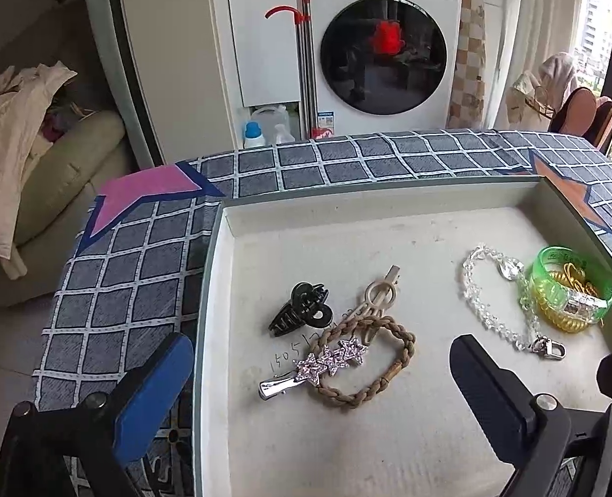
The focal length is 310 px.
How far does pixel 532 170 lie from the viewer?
286 millimetres

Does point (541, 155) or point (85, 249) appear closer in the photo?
point (85, 249)

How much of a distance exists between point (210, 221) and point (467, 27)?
4.286 ft

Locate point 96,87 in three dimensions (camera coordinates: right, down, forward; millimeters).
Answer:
(-715, -538, 753)

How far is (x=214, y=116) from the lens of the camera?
0.835 meters

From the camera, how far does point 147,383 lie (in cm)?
7.6

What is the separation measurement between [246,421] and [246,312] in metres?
0.070

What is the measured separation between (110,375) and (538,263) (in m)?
0.306

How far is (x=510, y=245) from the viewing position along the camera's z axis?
0.684ft

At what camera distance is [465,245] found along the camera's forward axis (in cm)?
21.2

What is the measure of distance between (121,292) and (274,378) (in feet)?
0.477

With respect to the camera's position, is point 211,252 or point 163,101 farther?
point 163,101

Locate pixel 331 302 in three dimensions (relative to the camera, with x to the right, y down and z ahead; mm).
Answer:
(16, 34, 190)

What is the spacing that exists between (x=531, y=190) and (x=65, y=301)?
0.433 meters

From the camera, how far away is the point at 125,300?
20.7 centimetres

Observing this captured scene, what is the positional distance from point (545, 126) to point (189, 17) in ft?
3.663

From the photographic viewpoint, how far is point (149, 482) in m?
0.116

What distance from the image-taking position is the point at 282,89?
1078 millimetres

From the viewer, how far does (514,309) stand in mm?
169

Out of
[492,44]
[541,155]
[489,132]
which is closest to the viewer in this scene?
[541,155]

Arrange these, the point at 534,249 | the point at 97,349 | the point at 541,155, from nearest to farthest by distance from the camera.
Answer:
the point at 97,349, the point at 534,249, the point at 541,155

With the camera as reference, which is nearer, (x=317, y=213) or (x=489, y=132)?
(x=317, y=213)

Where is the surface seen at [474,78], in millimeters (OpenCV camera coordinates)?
(724, -741, 1042)
